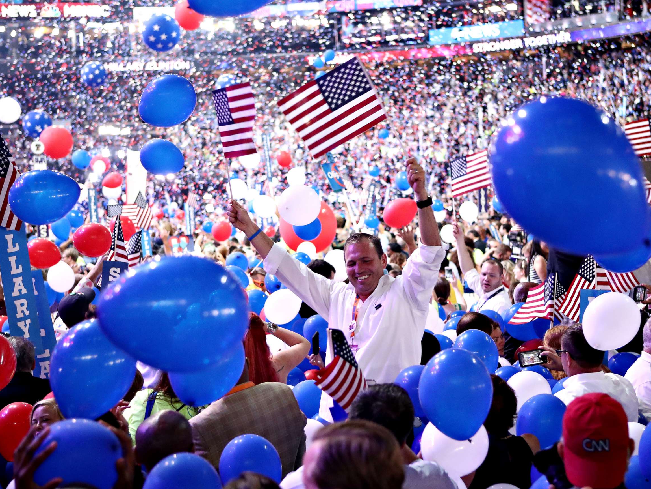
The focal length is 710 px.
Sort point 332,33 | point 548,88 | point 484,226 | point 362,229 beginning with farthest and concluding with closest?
1. point 332,33
2. point 548,88
3. point 484,226
4. point 362,229

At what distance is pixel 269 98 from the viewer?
3235 cm

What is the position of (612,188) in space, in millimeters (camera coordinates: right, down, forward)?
(854, -166, 2093)

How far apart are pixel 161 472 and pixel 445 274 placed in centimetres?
623

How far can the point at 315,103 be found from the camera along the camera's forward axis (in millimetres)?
5242

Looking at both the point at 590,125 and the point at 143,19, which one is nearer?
the point at 590,125

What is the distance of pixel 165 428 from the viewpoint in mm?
2383

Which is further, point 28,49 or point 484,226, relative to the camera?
point 28,49

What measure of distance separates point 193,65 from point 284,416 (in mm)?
30170

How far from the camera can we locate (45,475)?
187 centimetres

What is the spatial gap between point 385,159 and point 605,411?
80.0 feet

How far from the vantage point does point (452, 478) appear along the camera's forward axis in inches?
104

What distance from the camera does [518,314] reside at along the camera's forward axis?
5058mm

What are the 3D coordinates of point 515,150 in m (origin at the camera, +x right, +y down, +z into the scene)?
(0.59, -0.29, 2.19)

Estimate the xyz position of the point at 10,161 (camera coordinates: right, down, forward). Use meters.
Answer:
(-2.04, -0.53, 4.57)

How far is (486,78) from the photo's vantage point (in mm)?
29601

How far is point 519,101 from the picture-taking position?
86.8 feet

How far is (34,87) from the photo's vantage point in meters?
29.3

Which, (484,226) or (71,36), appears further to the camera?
(71,36)

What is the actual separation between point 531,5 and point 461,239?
2627cm

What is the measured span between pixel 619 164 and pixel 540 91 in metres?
25.7

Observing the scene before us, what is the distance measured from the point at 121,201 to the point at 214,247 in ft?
17.4

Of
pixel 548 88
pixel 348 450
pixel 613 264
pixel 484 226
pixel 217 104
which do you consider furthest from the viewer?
pixel 548 88
